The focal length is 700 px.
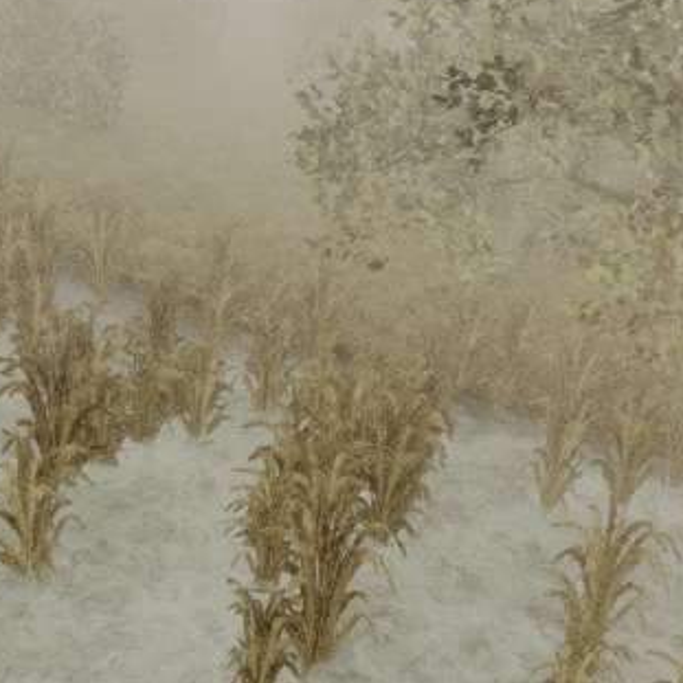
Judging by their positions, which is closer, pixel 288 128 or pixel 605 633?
pixel 605 633

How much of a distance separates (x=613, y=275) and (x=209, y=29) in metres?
26.9

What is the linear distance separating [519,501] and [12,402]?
6.00 m

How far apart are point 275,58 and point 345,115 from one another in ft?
105

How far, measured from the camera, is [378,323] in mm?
10707

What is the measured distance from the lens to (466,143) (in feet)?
14.9

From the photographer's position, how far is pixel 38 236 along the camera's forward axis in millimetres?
9867

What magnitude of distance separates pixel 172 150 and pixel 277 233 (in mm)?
6720

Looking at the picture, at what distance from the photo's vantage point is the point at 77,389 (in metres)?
7.88

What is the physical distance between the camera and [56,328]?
8288 millimetres

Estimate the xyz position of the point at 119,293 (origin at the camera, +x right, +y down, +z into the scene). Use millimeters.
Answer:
(-3297, -848, 11507)

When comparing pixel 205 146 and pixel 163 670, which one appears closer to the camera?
pixel 163 670

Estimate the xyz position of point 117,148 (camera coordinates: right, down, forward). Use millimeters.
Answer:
(-5267, -4740, 17386)

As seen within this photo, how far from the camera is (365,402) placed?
23.6ft

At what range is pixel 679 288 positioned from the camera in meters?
6.58

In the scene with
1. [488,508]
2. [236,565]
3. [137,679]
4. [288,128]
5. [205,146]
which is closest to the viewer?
[137,679]

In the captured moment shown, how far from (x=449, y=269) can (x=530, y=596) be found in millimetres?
7415

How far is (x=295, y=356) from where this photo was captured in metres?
10.3

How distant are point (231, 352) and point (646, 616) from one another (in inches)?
241

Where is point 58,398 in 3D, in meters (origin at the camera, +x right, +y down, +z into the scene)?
(-2.56, 0.44, 7.30)

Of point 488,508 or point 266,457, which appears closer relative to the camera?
point 266,457

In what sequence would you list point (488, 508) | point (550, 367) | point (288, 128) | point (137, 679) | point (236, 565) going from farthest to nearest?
point (288, 128), point (550, 367), point (488, 508), point (236, 565), point (137, 679)
